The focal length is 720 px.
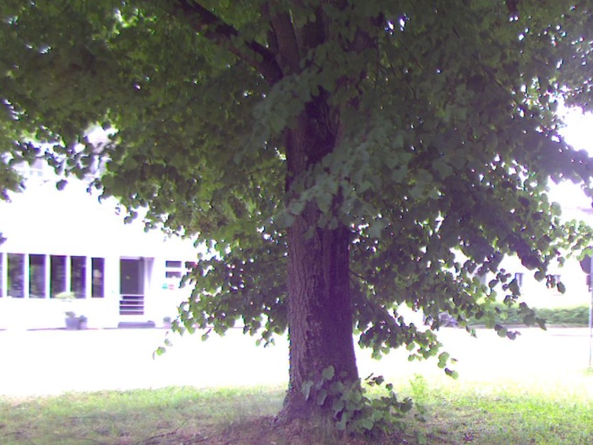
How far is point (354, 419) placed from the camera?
20.3 feet

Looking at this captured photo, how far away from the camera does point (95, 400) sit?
927 centimetres

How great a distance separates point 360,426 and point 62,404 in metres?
4.56

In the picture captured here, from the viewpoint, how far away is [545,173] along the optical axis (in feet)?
14.2

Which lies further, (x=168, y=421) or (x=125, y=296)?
(x=125, y=296)

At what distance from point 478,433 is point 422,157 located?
10.5 feet

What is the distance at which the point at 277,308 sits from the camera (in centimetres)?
772

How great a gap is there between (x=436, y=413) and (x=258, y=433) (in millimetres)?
2938

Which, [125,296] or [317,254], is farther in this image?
[125,296]

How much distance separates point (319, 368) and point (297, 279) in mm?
811

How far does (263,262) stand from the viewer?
25.6 feet

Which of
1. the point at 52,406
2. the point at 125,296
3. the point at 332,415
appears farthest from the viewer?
the point at 125,296

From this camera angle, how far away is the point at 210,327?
8136 mm

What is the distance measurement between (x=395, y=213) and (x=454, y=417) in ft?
8.75

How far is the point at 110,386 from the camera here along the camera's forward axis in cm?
1187

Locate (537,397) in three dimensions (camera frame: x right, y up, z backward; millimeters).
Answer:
(3487, -2411, -9881)

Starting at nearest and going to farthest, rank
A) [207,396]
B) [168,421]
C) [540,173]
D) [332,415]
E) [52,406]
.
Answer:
[540,173] → [332,415] → [168,421] → [52,406] → [207,396]

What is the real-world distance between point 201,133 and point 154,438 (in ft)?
8.89

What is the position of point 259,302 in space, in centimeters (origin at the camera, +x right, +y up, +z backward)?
(-36, -78, -739)

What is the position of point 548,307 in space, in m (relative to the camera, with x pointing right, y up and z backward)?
(13.75, -4.34, -37.53)

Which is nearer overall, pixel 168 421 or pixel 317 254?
pixel 317 254

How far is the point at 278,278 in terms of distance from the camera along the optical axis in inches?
310

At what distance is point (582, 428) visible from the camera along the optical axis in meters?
7.64
